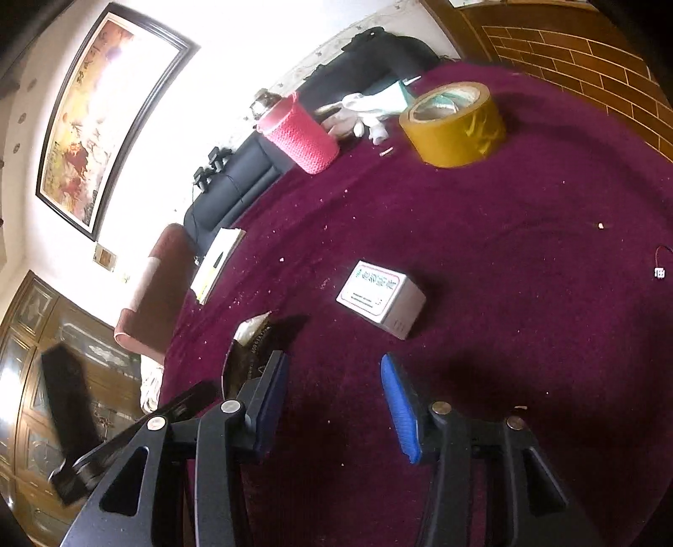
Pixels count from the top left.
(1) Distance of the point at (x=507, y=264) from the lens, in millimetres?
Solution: around 144 mm
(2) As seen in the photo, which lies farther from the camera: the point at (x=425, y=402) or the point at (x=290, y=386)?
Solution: the point at (x=290, y=386)
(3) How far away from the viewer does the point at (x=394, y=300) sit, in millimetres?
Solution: around 154 mm
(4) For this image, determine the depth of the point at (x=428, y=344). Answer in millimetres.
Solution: around 160 mm
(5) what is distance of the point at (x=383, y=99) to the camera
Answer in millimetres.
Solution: around 313 mm
